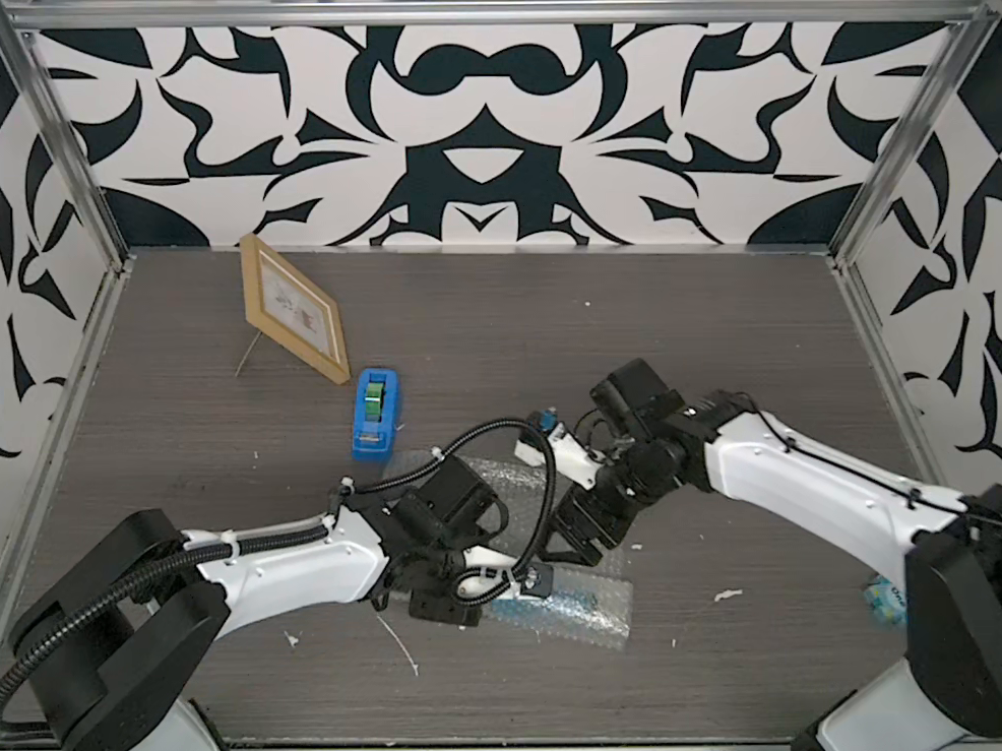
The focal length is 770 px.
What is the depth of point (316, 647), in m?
0.85
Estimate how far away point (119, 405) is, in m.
1.09
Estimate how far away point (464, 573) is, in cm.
75.1
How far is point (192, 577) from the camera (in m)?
0.48
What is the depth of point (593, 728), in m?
0.80
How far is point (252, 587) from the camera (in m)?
0.50
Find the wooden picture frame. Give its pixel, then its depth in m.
(285, 304), 1.022 m
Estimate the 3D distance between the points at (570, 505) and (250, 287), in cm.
47.2
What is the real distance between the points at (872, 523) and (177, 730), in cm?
50.1
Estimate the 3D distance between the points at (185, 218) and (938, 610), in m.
1.10
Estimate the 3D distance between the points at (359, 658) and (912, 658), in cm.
54.6
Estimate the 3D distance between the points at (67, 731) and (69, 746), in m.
0.008
